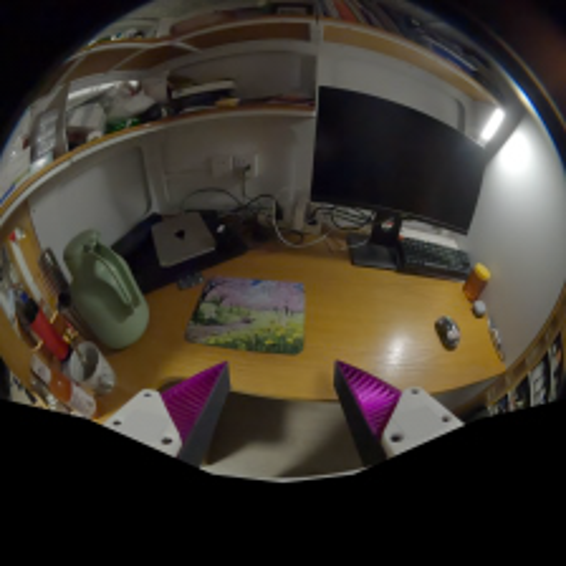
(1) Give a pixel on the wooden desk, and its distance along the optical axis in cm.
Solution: 355,324, 50.6 centimetres
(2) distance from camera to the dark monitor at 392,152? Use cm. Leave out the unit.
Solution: 44.7
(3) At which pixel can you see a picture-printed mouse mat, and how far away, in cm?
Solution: 253,314, 51.4 centimetres
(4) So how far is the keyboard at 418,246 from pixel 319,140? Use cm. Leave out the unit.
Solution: 48.7
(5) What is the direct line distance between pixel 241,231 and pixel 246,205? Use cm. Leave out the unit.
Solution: 11.0
